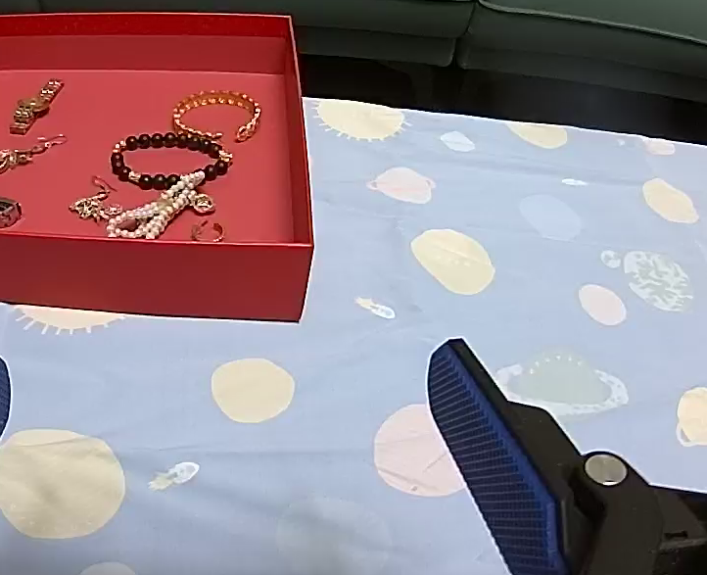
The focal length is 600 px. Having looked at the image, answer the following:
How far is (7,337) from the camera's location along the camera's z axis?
0.24 metres

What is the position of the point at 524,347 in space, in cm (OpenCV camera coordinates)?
(8.4, 3.1, 28.8)

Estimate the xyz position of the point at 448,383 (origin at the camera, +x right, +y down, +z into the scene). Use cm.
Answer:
(1.7, 1.7, 10.6)

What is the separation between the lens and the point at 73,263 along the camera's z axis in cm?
23.4

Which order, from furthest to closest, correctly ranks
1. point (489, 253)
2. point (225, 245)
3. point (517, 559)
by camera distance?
1. point (489, 253)
2. point (225, 245)
3. point (517, 559)

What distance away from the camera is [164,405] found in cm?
23.6

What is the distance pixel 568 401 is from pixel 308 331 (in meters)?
0.13

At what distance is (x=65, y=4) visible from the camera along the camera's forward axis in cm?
76.2

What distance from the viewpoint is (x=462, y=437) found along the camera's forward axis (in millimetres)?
101

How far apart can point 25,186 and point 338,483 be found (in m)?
0.24

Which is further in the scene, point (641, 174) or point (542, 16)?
point (542, 16)

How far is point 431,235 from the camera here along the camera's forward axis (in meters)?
0.33

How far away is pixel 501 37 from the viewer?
0.88 meters

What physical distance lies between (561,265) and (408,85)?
2.689ft

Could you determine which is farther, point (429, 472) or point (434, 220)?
point (434, 220)

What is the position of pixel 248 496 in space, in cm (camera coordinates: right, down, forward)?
(-3.6, 8.0, 21.8)

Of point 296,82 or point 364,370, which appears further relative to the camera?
point 296,82

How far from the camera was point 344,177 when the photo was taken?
0.35 metres

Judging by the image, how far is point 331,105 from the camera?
0.41 meters

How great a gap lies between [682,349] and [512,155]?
174mm

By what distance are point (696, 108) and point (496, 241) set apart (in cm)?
121.6

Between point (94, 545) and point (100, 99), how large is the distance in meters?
0.30

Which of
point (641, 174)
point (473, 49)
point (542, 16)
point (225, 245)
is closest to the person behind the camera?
point (225, 245)
